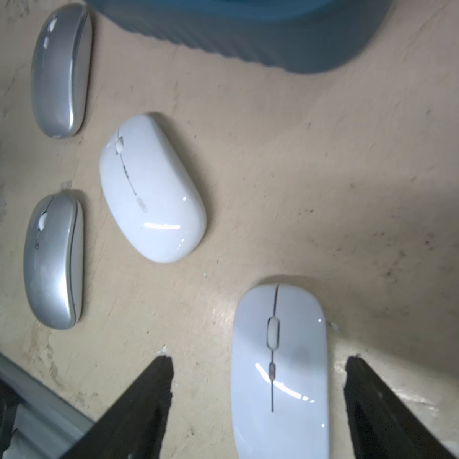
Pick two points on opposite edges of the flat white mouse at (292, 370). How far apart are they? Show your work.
Real size: about 5.5 cm
Edge pixels: (230, 372), (328, 370)
Size in pixels = sqrt((328 - 230)^2 + (372 - 370)^2) = 98 px
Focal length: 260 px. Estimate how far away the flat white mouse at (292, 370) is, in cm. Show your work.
Depth = focal length * real size / size in pixels = 260 * 5.5 / 98 = 14.6 cm
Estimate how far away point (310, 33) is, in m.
0.113
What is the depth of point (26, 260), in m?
0.224
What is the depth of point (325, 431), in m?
0.137
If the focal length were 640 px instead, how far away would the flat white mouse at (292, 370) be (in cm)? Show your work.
Depth = focal length * real size / size in pixels = 640 * 5.5 / 98 = 35.9 cm
